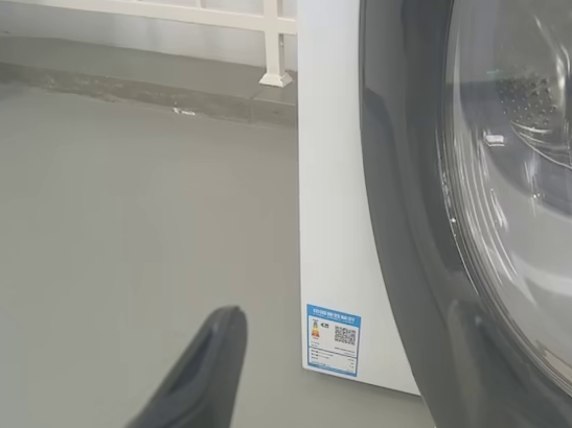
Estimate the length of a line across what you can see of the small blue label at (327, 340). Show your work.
True span: about 6.1 cm
Edge pixels: (308, 339), (359, 342)
Span in pixels = sqrt((359 - 308)^2 + (342 - 339)^2) = 51 px
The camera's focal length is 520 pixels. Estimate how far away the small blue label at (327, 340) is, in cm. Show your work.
Distance = focal length * true span / span in pixels = 520 * 6.1 / 51 = 62.2 cm
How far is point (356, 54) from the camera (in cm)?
41.2
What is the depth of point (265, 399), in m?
0.624
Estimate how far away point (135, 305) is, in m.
0.735
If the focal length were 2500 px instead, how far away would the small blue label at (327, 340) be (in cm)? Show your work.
Distance = focal length * true span / span in pixels = 2500 * 6.1 / 51 = 299.0 cm
